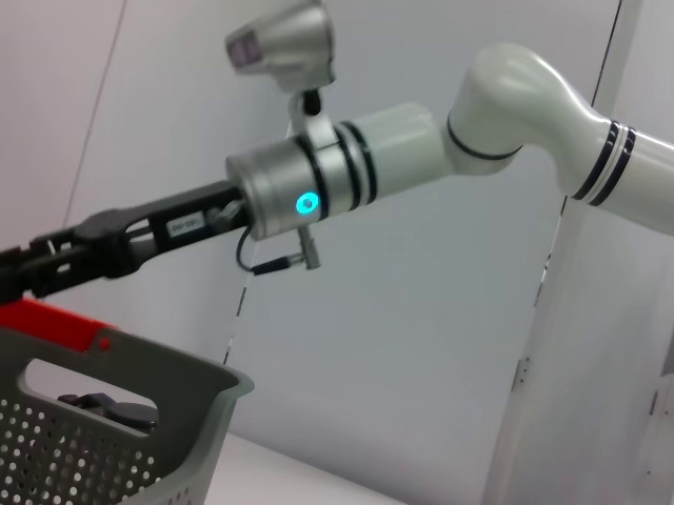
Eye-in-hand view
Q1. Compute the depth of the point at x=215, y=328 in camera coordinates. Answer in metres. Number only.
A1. 0.89

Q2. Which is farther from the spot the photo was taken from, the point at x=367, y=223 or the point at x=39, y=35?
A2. point at x=367, y=223

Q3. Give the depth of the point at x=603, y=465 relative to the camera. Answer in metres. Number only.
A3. 0.96

